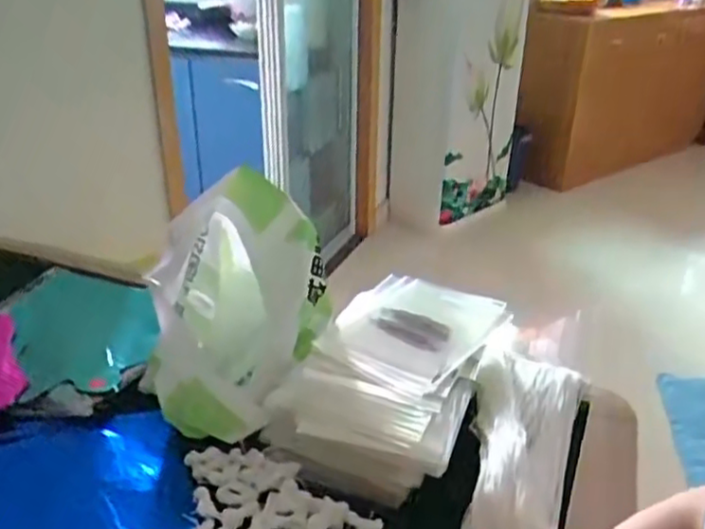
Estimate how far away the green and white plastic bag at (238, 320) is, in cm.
67.8
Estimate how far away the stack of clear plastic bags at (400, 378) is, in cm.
66.0
